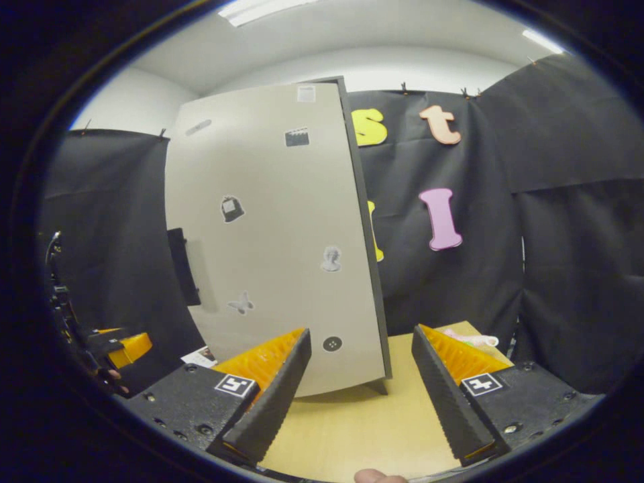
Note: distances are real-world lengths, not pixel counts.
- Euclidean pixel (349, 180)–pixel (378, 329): 0.312 m
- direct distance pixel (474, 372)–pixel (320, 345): 0.312 m
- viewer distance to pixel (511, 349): 0.645 m
